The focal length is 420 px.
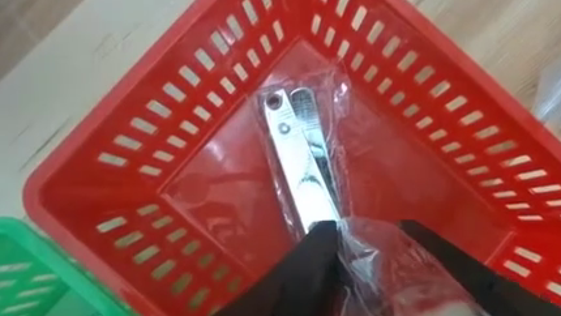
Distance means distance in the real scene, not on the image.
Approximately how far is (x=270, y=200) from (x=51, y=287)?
8.6 centimetres

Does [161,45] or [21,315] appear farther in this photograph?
[21,315]

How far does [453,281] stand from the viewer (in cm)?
6.9

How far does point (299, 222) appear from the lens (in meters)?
0.16

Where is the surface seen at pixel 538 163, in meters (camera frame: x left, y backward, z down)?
(-0.082, -0.125, 0.002)

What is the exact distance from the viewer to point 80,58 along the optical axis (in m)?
0.18

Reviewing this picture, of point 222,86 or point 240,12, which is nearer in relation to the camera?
point 240,12

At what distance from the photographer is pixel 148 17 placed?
180 millimetres

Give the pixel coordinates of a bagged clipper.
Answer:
(300, 162)

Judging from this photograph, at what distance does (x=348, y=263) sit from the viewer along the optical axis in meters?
0.09

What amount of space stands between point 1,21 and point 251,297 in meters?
0.17

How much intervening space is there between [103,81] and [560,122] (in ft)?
0.62

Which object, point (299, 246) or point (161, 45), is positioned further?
point (161, 45)

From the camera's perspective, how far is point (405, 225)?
0.10m

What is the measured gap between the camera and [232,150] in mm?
173

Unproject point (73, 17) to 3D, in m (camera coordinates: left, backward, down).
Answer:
(0.082, -0.181, -0.056)

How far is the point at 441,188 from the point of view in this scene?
0.17 meters
